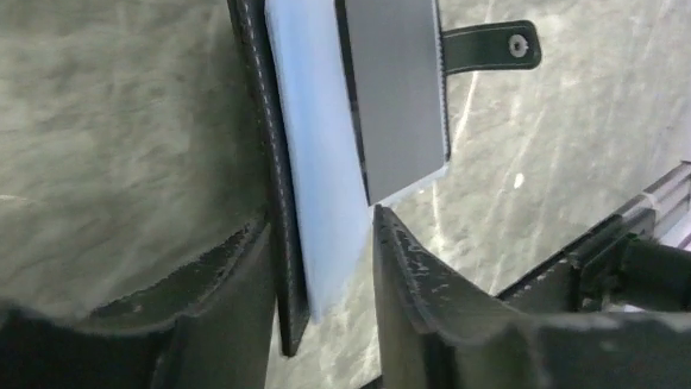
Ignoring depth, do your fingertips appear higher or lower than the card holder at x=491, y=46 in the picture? Lower
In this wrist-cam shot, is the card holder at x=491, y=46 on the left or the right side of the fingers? Right
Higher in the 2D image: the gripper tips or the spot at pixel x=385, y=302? The gripper tips
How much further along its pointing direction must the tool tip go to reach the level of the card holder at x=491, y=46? Approximately 10.0 cm
